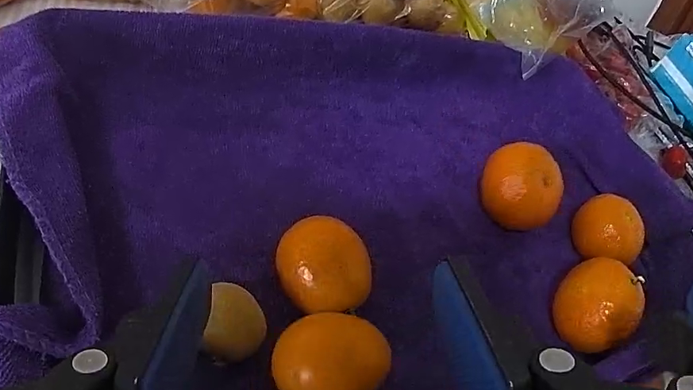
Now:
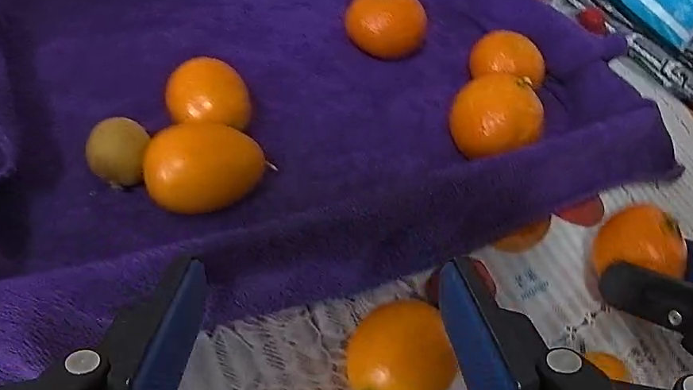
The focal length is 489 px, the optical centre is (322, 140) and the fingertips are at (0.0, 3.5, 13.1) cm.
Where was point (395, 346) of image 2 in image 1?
out of view
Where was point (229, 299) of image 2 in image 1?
out of view
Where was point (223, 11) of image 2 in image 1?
[327, 118]
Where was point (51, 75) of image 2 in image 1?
[128, 176]
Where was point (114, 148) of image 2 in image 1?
[224, 327]
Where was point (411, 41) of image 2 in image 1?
[543, 214]
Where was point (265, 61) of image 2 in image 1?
[373, 198]
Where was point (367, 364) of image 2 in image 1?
out of view
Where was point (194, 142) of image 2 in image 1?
[324, 344]
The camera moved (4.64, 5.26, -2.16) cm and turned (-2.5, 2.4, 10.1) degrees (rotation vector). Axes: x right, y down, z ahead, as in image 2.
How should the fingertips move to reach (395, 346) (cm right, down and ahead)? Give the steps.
In image 1: out of view, so can't triangulate
Estimated depth ≈ 12.6 cm
Right of the camera ≈ 2.0 cm
Down from the camera ≈ 5.7 cm
From the fingertips = (right, down, depth) − fingertips = (2.0, 5.7, 12.6) − (0.0, 3.5, 13.1) = (2.0, 2.2, -0.5) cm
If I closed now, would that point be between the fingertips? no
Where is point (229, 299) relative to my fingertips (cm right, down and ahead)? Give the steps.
In image 1: out of view, so can't triangulate
Estimated depth ≈ 13.8 cm
Right of the camera ≈ -2.8 cm
Down from the camera ≈ 4.7 cm
From the fingertips = (right, down, depth) − fingertips = (-2.8, 4.7, 13.8) − (0.0, 3.5, 13.1) = (-2.8, 1.2, 0.7) cm
If I closed now, would that point be between the fingertips? maybe
